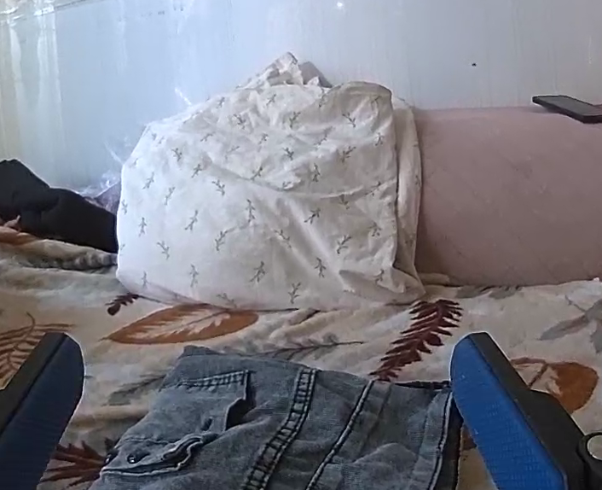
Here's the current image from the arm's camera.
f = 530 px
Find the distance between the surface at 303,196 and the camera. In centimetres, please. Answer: Depth: 61.1cm.
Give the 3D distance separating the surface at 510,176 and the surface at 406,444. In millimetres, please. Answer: About 450mm, straight-line.
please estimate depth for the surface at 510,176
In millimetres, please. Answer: It's roughly 656mm from the lens.
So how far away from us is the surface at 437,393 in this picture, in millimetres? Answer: Around 357mm.
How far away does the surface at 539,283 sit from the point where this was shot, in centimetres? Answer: About 64.0cm.
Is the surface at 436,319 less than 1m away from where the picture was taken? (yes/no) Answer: Yes
